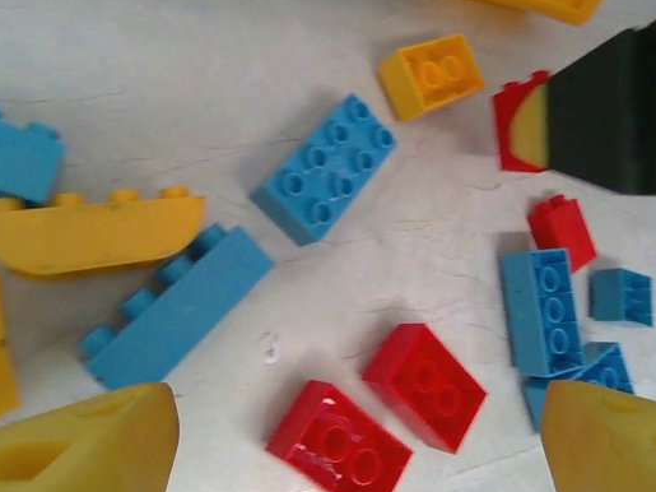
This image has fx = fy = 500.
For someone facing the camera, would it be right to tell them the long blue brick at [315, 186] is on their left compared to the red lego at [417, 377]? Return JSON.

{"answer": "no"}

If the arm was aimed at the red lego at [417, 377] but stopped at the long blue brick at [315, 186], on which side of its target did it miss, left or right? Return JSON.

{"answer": "left"}

